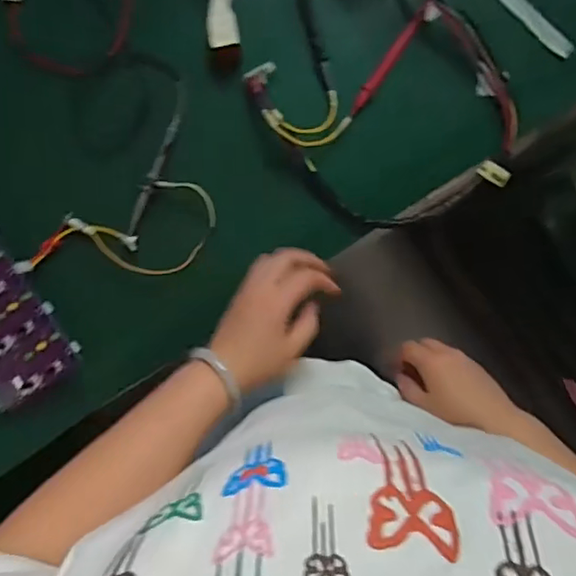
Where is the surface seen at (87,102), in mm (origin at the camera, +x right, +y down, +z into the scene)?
(-205, -189, 591)

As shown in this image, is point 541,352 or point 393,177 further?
point 541,352

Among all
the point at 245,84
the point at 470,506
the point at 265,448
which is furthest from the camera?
the point at 245,84

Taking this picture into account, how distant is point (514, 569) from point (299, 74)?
0.48 metres

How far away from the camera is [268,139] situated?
1.852ft

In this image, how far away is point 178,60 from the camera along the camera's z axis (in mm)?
568

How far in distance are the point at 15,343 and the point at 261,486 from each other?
0.41 meters

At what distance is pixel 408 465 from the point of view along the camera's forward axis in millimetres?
273

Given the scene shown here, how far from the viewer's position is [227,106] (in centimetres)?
56.5

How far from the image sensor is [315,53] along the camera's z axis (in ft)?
1.86

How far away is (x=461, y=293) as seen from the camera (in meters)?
1.36

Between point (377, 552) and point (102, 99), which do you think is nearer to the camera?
point (377, 552)

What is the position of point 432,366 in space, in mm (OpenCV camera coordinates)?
(139, 76, 539)

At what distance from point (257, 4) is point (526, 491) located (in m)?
0.51

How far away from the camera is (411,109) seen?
571mm

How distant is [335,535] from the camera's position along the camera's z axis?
23.3cm

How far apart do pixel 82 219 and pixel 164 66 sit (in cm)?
17.5

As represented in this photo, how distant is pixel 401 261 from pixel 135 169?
1003 millimetres

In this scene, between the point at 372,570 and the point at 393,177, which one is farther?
the point at 393,177

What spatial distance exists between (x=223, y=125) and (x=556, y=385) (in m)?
0.78

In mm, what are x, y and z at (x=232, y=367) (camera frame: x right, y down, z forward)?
(-46, 66, 469)

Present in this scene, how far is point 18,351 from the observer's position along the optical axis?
1.880ft

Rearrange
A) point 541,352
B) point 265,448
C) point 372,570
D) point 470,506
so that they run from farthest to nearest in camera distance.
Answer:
point 541,352
point 265,448
point 470,506
point 372,570
